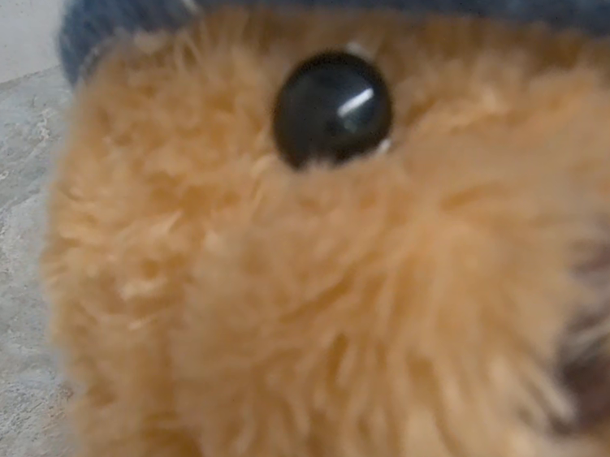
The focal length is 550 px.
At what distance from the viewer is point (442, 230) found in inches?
2.24

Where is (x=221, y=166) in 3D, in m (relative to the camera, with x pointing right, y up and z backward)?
(-0.011, 0.007, -0.070)

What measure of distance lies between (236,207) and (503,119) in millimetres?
31

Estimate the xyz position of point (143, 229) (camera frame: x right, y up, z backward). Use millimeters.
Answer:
(-21, 0, -71)

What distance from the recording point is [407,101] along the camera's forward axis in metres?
0.068

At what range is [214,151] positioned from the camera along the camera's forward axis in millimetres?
71

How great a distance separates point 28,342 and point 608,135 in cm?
34.0

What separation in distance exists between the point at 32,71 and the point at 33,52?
0.020 metres

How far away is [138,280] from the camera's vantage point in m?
0.069

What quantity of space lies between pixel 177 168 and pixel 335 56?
0.023m

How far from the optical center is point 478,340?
0.174ft

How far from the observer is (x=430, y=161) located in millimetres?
62

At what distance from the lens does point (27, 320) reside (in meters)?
0.338

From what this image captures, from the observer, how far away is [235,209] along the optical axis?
0.223 feet

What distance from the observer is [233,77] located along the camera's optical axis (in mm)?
71

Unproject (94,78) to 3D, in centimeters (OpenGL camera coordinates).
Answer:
(-2.9, 1.8, -7.7)

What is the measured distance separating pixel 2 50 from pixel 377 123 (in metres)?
0.675
